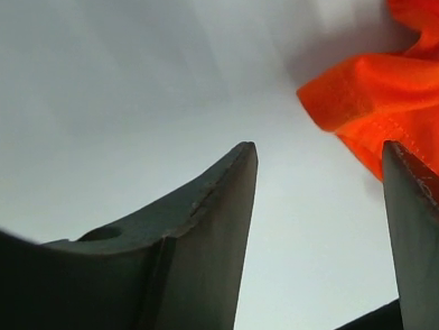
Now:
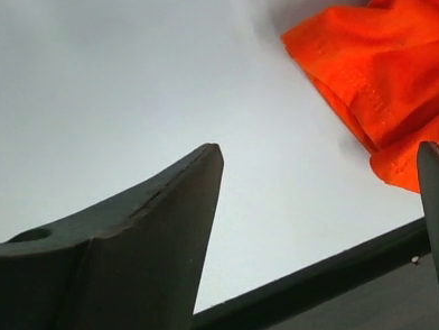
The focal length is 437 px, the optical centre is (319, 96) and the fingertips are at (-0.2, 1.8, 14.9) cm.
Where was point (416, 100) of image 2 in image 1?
out of view
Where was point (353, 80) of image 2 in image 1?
[387, 130]
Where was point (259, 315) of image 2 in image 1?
out of view
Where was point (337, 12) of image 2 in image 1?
[367, 60]
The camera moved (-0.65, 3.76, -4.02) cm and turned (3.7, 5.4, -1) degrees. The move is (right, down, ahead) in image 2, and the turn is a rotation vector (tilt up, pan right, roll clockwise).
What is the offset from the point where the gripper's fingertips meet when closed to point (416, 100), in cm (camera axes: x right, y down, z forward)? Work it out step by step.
In image 1: out of view, so can't triangulate
Depth ≈ 24.7 cm
Right of the camera = (x - centre x) · depth / focal length = (416 - 319) · 24.7 / 437 = 5.5 cm
Down from the camera = (y - centre y) · depth / focal length = (100 - 96) · 24.7 / 437 = 0.2 cm
From the fingertips = (right, down, depth) - fingertips = (5.5, 0.2, 24.7) - (-0.2, 1.8, 14.9) = (5.7, -1.6, 9.8) cm
Between the fingers? no
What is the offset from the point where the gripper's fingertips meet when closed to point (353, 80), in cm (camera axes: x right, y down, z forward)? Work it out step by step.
In image 1: (387, 130)
Lens distortion: small
Without the rotation = (387, 130) rotated by (-3.7, -5.4, 1) degrees = (345, 159)
Disparity in y = 159 - 80 = 79 px
Pixels from centre = 159 - 96 = 63 px
Depth = (focal length · move down - pixels from centre · move ahead) / disparity = (437 · 3.76 - 63 · (-4.02)) / 79 = (1643.12 - (-253.26)) / 79 = 1896.38 / 79 = 24.0 cm
Right of the camera = (x - centre x) · depth / focal length = (353 - 319) · 24.0 / 437 = 1.9 cm
Down from the camera = (y - centre y) · depth / focal length = (80 - 96) · 24.0 / 437 = -0.9 cm
From the fingertips = (right, down, depth) - fingertips = (1.9, -0.9, 24.0) - (-0.2, 1.8, 14.9) = (2.1, -2.7, 9.1) cm
Between the fingers? no
